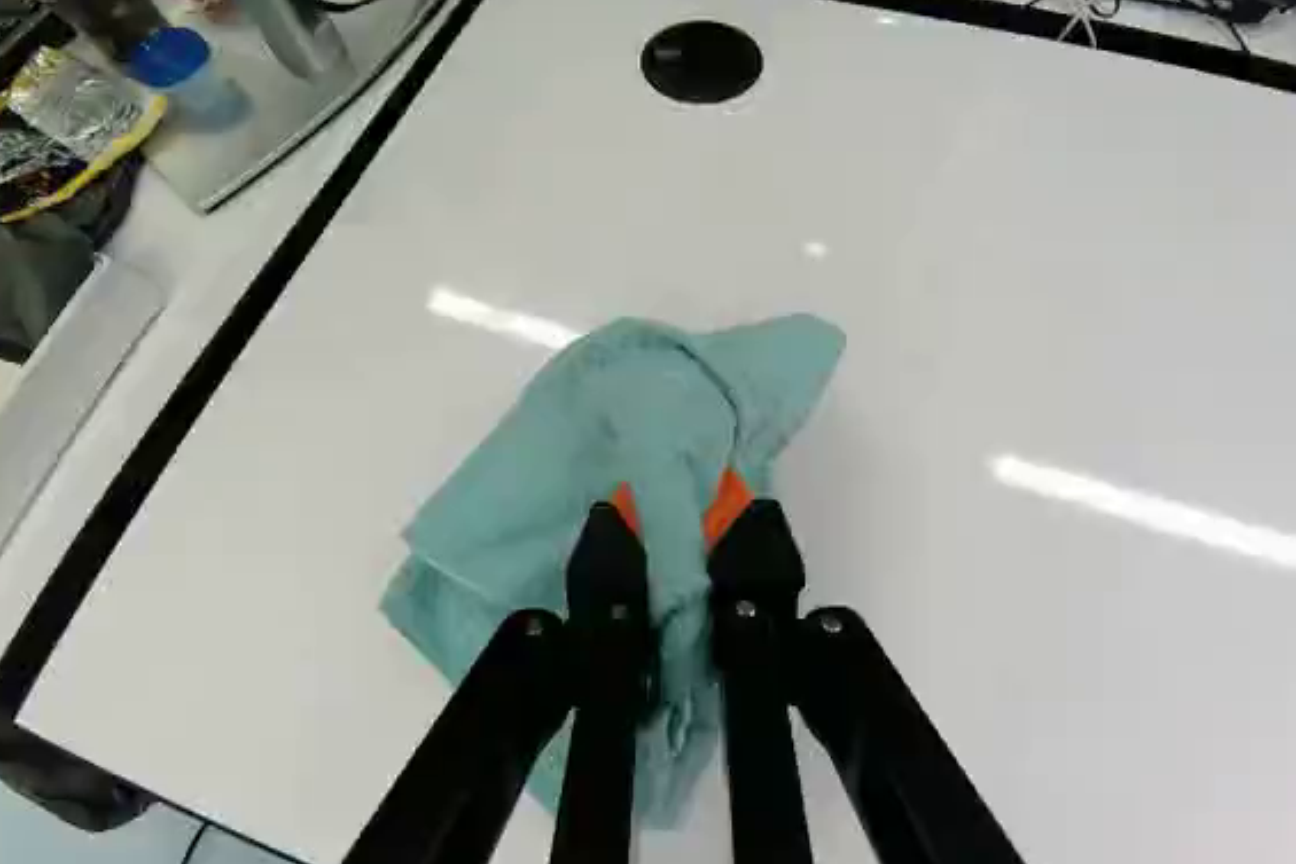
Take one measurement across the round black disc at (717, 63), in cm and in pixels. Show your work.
Physical size: about 8.9 cm
Endpoints: (641, 63), (762, 63)
Apparent size = 762 - 641 = 121 px
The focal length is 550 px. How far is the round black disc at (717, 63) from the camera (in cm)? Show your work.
Depth = focal length * physical size / apparent size = 550 * 8.9 / 121 = 40.5 cm
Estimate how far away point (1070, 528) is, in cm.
26.6
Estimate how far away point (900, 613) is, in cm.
25.2
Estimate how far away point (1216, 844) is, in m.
0.214
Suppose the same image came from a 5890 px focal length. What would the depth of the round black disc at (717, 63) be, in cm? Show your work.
Depth = focal length * physical size / apparent size = 5890 * 8.9 / 121 = 433.2 cm
